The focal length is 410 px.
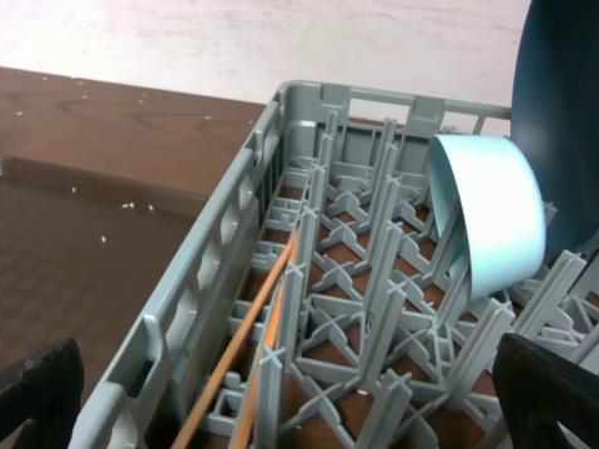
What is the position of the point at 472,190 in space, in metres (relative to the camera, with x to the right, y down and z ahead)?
(0.100, -0.020, 0.236)

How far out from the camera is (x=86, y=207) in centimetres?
37.7

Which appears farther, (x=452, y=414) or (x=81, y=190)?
(x=81, y=190)

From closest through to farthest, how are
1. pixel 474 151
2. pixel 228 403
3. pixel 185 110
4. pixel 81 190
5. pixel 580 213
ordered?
pixel 228 403 → pixel 474 151 → pixel 580 213 → pixel 81 190 → pixel 185 110

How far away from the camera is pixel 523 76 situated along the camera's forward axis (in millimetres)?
346

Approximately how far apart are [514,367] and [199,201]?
13.40 inches

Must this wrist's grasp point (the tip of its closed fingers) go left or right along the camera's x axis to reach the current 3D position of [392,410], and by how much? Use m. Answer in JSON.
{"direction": "right", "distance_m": 0.041}

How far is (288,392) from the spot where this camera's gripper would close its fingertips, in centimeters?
16.7

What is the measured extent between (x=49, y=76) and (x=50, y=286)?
1.600 feet

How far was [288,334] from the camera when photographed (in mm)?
232

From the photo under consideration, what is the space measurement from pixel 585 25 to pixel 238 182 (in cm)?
27.8

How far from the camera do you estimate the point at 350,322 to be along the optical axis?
11.08 inches

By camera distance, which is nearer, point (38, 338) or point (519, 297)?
point (38, 338)

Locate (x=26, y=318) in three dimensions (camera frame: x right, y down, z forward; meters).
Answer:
(-0.189, 0.065, 0.273)

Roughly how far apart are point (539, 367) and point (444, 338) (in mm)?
211

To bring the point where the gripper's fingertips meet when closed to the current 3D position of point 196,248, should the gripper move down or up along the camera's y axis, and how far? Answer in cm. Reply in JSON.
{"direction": "up", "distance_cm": 2.2}

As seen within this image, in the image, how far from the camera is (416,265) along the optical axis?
34.2cm

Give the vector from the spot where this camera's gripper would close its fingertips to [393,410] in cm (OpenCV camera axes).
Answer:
(4.2, 4.2, 7.3)

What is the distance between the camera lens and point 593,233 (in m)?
0.228

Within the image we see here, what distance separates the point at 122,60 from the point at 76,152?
0.228 meters

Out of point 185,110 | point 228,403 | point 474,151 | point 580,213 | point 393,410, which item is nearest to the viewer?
point 393,410

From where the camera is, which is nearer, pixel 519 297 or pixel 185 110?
pixel 519 297

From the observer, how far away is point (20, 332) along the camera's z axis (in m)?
0.265

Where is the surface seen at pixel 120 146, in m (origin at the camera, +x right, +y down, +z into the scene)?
(-0.215, -0.093, 0.478)

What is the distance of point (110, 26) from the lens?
1.913ft

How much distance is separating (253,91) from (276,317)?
426 millimetres

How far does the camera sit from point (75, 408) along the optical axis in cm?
8.5
